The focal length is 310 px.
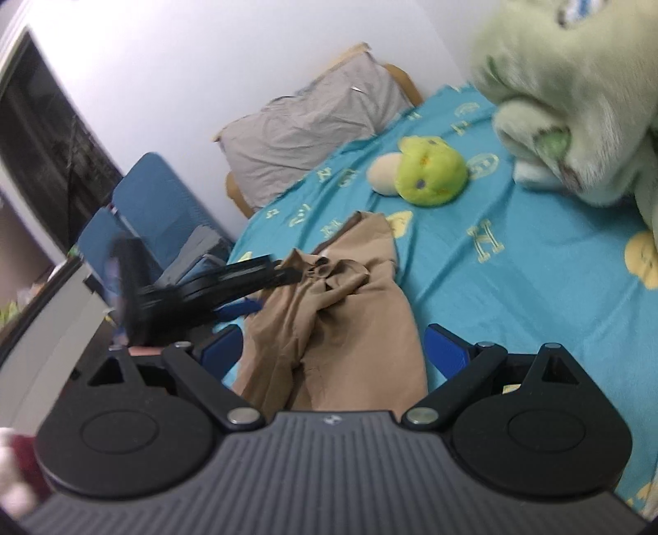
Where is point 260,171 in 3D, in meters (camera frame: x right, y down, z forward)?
(-0.257, -0.291, 1.018)

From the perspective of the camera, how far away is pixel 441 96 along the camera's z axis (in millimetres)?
883

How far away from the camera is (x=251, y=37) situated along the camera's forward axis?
957 millimetres

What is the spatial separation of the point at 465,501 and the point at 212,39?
1391mm

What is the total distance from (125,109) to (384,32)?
46.55 inches

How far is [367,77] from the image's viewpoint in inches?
36.11

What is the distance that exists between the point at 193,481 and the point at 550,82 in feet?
0.955

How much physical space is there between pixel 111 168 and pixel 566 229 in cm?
171.8

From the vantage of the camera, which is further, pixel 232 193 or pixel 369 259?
pixel 232 193

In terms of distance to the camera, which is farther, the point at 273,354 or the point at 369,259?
the point at 369,259

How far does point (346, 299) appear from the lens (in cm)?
35.5

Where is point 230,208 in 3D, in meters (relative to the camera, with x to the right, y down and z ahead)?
(-0.470, -0.213, 1.319)

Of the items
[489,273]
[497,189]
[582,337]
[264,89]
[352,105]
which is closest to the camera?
[582,337]

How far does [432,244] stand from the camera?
1.293 feet

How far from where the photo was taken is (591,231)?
0.239m

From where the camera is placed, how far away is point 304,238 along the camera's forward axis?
632mm

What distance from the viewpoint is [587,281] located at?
0.698ft

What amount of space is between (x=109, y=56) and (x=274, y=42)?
816 millimetres

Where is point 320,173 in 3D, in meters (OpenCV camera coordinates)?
(-0.041, -0.244, 0.883)

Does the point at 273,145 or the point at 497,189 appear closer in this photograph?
the point at 497,189

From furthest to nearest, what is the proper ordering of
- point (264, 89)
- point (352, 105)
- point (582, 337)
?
point (264, 89) → point (352, 105) → point (582, 337)

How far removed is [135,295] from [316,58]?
1.140 metres

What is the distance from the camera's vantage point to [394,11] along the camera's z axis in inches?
36.50
